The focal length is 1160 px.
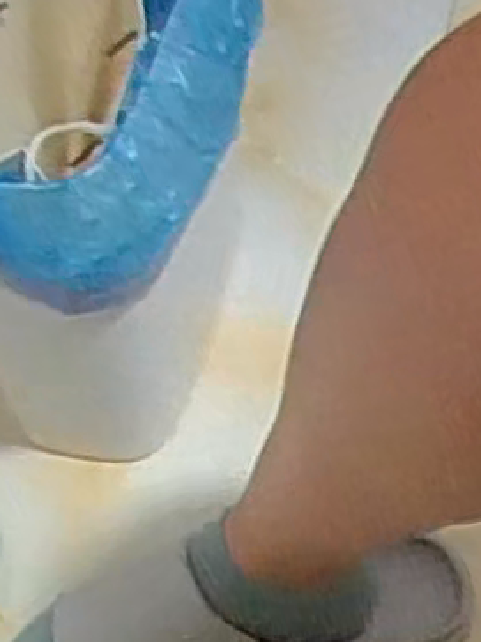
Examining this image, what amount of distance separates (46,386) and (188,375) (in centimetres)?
9.3

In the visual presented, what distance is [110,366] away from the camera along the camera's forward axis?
2.546 ft

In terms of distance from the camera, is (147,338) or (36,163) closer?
(36,163)

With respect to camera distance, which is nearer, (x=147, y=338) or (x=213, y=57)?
(x=213, y=57)

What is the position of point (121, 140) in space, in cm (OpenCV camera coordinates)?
(-5.6, -8.5, 57.1)

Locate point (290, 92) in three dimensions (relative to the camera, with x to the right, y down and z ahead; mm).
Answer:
(41, -182, 956)

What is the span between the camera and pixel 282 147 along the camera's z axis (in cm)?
96.5

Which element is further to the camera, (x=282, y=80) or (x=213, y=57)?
(x=282, y=80)

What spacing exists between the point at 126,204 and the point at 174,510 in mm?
281

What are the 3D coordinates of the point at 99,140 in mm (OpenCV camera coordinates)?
(-67, -86, 581)

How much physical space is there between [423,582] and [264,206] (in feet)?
1.07

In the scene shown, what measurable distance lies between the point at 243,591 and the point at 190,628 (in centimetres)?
3.5

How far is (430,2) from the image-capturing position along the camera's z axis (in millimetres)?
1035

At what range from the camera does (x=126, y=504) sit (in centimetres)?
77.9

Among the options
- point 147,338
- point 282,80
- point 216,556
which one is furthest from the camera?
point 282,80

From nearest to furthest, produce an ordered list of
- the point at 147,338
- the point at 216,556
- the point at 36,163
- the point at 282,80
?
the point at 36,163 < the point at 216,556 < the point at 147,338 < the point at 282,80

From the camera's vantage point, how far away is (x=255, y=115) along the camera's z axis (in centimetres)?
93.9

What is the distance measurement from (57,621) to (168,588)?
0.218ft

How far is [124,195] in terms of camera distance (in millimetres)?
564

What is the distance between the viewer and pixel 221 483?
781mm

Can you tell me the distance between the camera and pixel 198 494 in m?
0.78

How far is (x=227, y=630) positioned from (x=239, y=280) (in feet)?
0.94

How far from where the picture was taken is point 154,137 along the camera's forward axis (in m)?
0.59
